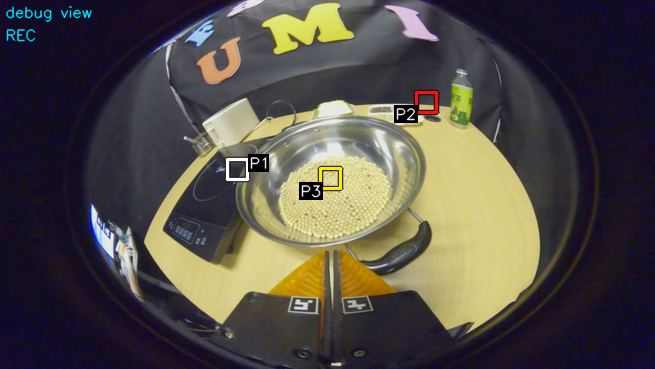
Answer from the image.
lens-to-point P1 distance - 32.5 cm
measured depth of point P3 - 28.4 cm
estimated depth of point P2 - 56.4 cm
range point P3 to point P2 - 68.6 cm
